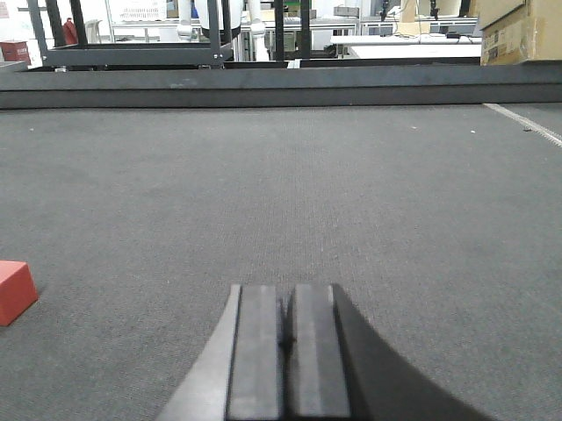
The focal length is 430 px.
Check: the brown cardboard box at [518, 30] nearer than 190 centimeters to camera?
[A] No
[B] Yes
[B] Yes
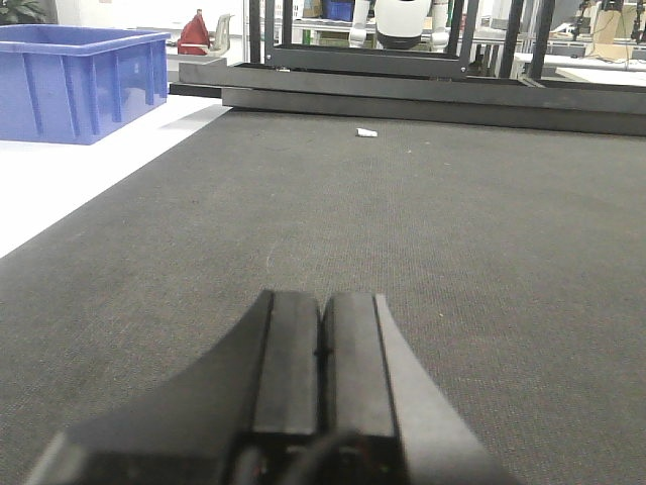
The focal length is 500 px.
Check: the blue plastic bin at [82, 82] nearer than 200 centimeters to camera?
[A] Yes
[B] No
[A] Yes
